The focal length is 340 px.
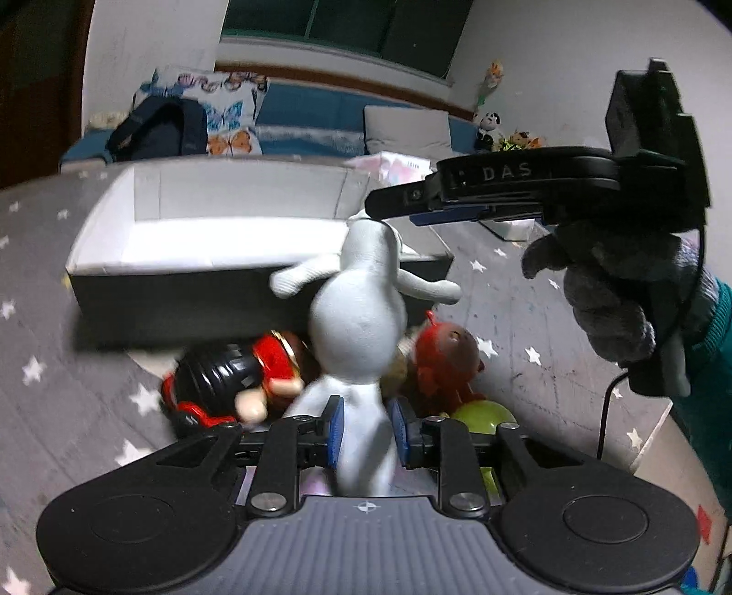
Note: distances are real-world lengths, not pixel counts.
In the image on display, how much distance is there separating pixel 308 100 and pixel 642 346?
1957 mm

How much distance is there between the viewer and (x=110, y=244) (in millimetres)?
216

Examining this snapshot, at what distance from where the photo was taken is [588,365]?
33.3 centimetres

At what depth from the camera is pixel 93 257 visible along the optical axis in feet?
0.587

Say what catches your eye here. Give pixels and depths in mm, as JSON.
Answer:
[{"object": "white-lined box", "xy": [220, 247], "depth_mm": 304}, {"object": "white plush rabbit", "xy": [362, 311], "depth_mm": 167}, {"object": "green ball", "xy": [485, 414], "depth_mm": 192}]

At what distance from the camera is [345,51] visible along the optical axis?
1923 millimetres

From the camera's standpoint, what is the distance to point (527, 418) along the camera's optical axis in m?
0.254

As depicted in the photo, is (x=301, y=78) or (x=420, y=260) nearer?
(x=420, y=260)

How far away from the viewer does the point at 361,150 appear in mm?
1849

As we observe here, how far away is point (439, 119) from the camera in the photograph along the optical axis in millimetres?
1859

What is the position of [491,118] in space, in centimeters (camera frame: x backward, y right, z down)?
(-215.0, 93.0, -156.2)

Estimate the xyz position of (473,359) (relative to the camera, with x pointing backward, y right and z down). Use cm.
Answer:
(-22.3, 7.0, 2.5)

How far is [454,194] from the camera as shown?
133mm

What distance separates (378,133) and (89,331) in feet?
6.440

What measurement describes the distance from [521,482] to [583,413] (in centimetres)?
27.4

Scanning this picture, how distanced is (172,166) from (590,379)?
0.499 m

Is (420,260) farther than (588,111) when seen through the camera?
No
